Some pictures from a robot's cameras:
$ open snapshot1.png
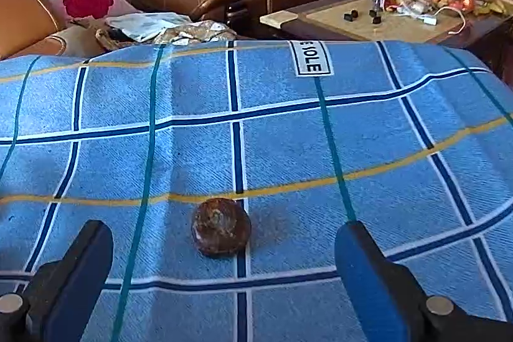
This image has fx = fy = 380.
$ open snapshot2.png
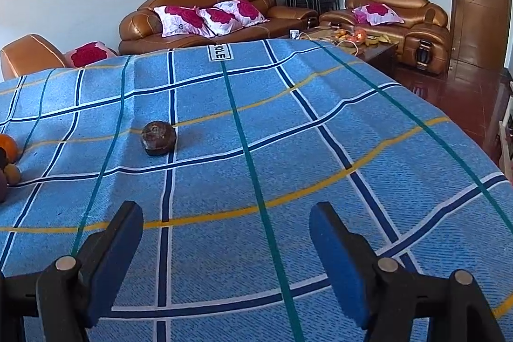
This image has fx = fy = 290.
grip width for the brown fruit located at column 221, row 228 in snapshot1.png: 3.9 cm.
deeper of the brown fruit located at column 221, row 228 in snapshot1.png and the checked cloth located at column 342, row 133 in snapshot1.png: The checked cloth.
